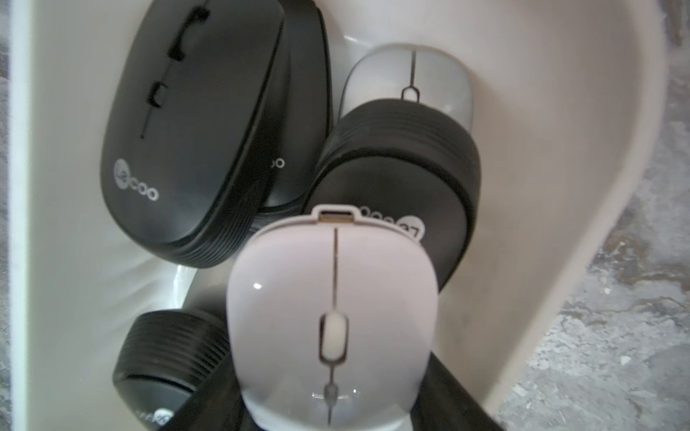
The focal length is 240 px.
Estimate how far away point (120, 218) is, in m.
0.080
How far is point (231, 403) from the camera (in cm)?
7.2
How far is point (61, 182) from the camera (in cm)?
7.8
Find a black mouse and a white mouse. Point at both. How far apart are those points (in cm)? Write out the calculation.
Black mouse: at (195, 121), depth ≈ 7.2 cm
White mouse: at (415, 74), depth ≈ 9.7 cm
Difference in the image plane ≈ 7.9 cm
Depth difference = 9.7 - 7.2 = 2.5 cm
Total distance = sqrt(difference in the image plane^2 + depth difference^2) = sqrt(7.9^2 + 2.5^2) = 8.3 cm
